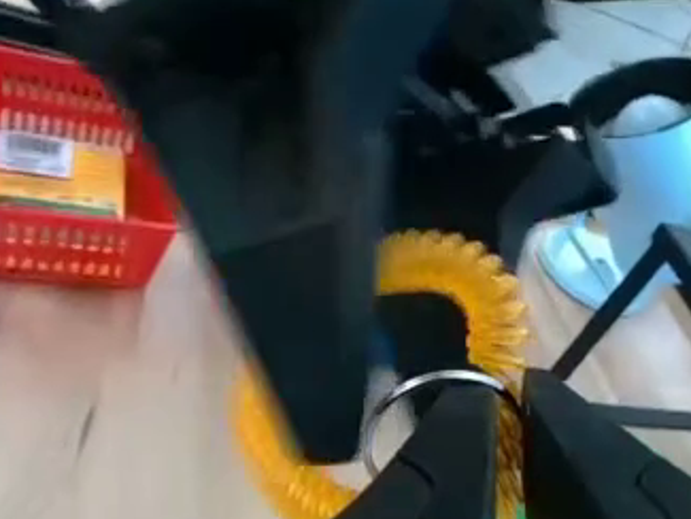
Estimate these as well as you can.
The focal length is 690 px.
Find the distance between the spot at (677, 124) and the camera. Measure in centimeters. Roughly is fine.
About 43 centimeters.
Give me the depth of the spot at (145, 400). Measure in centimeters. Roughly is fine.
35 centimeters or so.
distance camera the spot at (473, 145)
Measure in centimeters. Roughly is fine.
Looks like 17 centimeters.
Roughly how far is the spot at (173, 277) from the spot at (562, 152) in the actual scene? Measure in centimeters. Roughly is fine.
Roughly 31 centimeters.
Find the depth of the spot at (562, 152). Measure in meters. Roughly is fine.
Depth: 0.16 meters.
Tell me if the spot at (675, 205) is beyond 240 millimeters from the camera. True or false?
True.
